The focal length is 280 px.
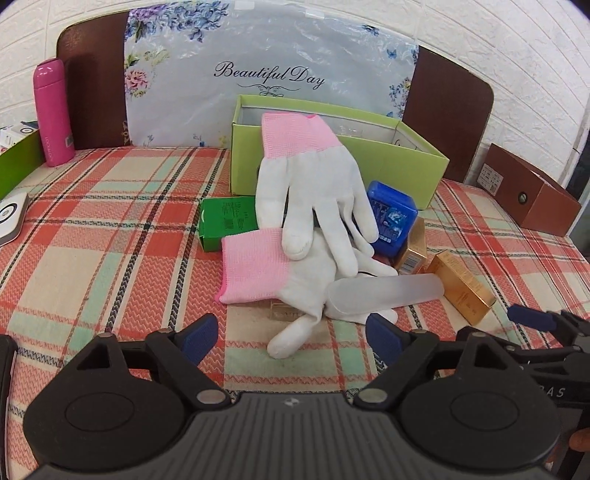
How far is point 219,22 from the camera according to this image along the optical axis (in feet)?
0.964

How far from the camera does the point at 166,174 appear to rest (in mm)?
329

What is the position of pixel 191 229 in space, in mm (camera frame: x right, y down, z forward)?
(-100, -20, 262)

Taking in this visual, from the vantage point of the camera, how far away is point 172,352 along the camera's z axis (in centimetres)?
8.0

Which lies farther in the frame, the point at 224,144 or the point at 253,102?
the point at 224,144

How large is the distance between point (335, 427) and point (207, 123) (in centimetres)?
46.0

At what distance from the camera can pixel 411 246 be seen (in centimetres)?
25.1

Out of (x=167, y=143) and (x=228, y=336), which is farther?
(x=167, y=143)

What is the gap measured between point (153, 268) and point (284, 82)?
1.105 ft

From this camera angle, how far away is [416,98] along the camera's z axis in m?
0.400

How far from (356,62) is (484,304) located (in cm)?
38.9

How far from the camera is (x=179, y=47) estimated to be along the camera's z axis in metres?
0.309

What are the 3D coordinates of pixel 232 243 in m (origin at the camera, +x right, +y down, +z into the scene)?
(-0.048, -0.005, 0.218)

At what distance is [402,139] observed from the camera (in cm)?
40.8

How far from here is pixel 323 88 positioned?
38.3 centimetres

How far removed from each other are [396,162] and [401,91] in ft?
0.662

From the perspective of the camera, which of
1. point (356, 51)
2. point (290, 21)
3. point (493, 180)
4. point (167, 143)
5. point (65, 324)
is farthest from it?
point (493, 180)

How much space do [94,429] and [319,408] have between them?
53 mm

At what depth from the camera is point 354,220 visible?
24.8cm

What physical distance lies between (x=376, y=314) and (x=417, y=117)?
442 mm

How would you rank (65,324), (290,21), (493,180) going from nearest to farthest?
(65,324) < (290,21) < (493,180)

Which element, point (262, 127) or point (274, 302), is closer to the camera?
point (274, 302)

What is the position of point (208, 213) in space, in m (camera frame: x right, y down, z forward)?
(-0.079, -0.034, 0.253)
